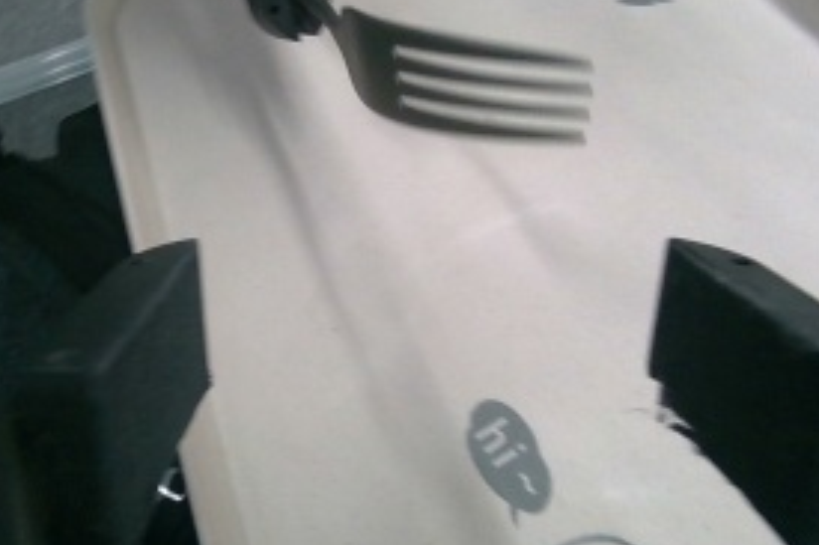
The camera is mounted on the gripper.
gripper opening for the small dark speech bubble (cm)	1.8
length estimate for the small dark speech bubble (cm)	3.1
camera depth of the small dark speech bubble (cm)	18.1
